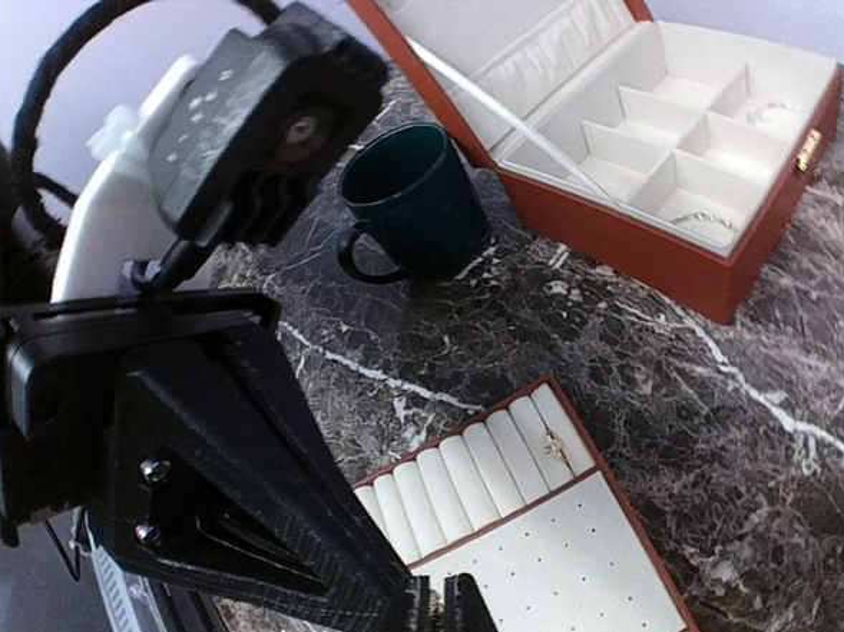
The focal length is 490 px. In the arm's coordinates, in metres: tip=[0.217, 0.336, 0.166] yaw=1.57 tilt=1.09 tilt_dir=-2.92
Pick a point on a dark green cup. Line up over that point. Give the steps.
Dark green cup: at (411, 194)
Where the gripper would land: (554, 614)
Gap right in the image ≈ -0.047 m
Gap up in the image ≈ 0.239 m
Image right, in the arm's axes = (cos(yaw), sin(yaw)) = (cos(1.57), sin(1.57)) = (0.001, 1.000)
Image up, in the arm's axes = (-sin(yaw), cos(yaw)) = (-1.000, 0.001)
Move = gap right · image right + gap up · image up = -0.047 · (0.001, 1.000) + 0.239 · (-1.000, 0.001) = (-0.239, -0.047) m
New position = tip + move = (0.217, 0.336) + (-0.239, -0.047) = (-0.022, 0.289) m
Length of the move = √((-0.239)² + (-0.047)²) = 0.244 m
Lined up to begin with (within 0.02 m)? 0.244 ≥ 0.02, so no
